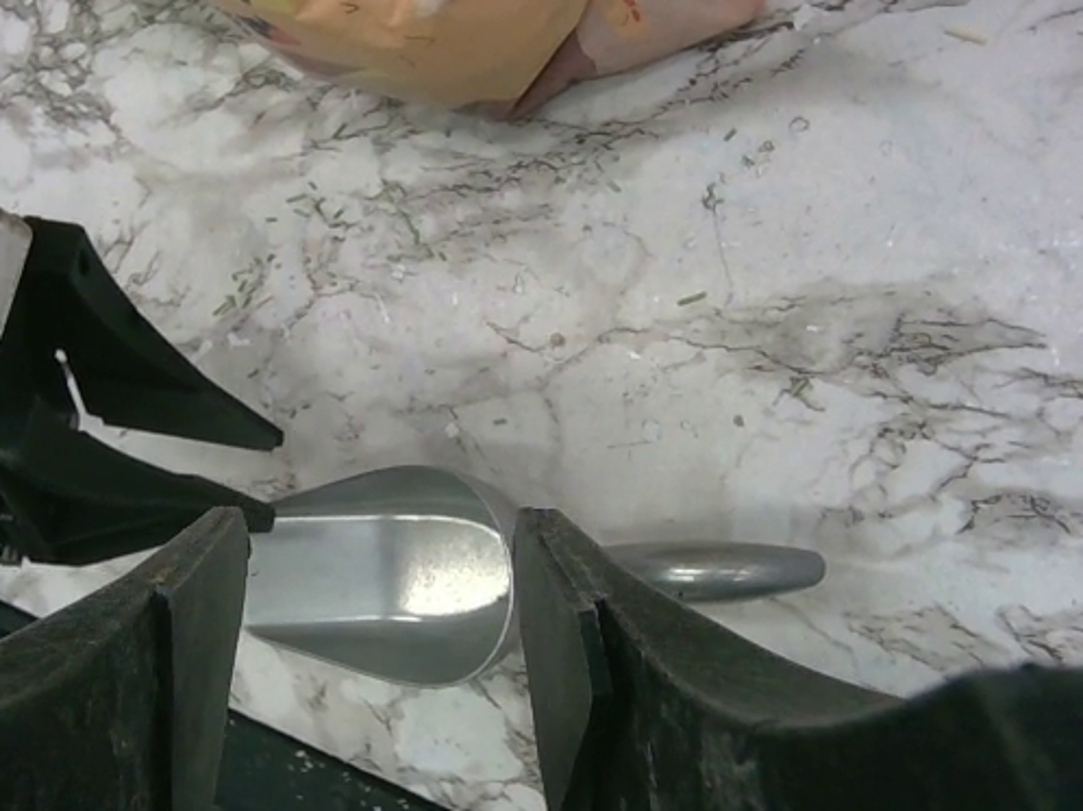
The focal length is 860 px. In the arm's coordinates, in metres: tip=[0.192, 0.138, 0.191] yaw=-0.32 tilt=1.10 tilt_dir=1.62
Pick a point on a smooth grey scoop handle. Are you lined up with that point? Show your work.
Smooth grey scoop handle: at (692, 575)
Spot straight below the gripper: (685, 510)
Gap right in the image ≈ 0.016 m
Gap up in the image ≈ -0.019 m
Image right, in the arm's axes = (cos(yaw), sin(yaw)) = (cos(-0.32), sin(-0.32)) = (0.949, -0.315)
Image up, in the arm's axes = (-sin(yaw), cos(yaw)) = (0.315, 0.949)
Move = gap right × image right + gap up × image up = 0.016 × (0.949, -0.315) + (-0.019) × (0.315, 0.949) = (0.009, -0.023) m
Goal = tip + move = (0.192, 0.138) + (0.009, -0.023) = (0.201, 0.115) m
Length of the move = √(0.009² + (-0.023)²) = 0.025 m
Lined up (within 0.02 m)? 0.025 ≥ 0.02, so no
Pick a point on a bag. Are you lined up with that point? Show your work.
Bag: at (481, 1)
Spot straight below the gripper: (685, 510)
Gap right in the image ≈ -0.028 m
Gap up in the image ≈ 0.150 m
Image right, in the arm's axes = (cos(yaw), sin(yaw)) = (cos(-0.32), sin(-0.32)) = (0.949, -0.315)
Image up, in the arm's axes = (-sin(yaw), cos(yaw)) = (0.315, 0.949)
Move = gap right × image right + gap up × image up = -0.028 × (0.949, -0.315) + 0.150 × (0.315, 0.949) = (0.021, 0.151) m
Goal = tip + move = (0.192, 0.138) + (0.021, 0.151) = (0.213, 0.289) m
Length of the move = √(0.021² + 0.151²) = 0.152 m
Lined up (within 0.02 m)? 0.152 ≥ 0.02, so no
